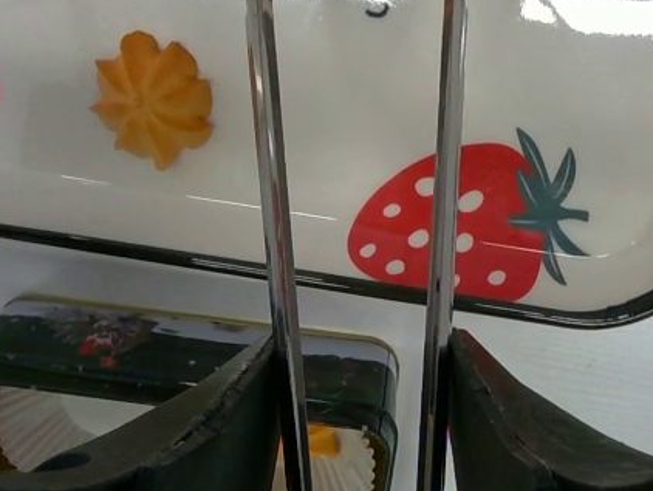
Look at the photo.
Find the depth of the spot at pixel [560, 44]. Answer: 7.6 inches
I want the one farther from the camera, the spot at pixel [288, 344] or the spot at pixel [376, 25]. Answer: the spot at pixel [376, 25]
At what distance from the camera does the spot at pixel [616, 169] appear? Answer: 8.0 inches
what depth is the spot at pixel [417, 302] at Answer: 8.8 inches
